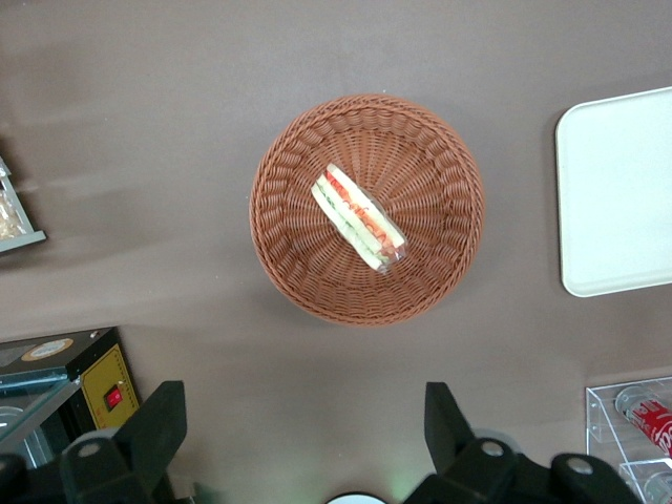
If you measured from the camera, would the basket or the sandwich be closer?
the sandwich

Let's figure out how wide the sandwich is.
5.2 centimeters

Hey, how wide's the basket?
29.1 centimeters

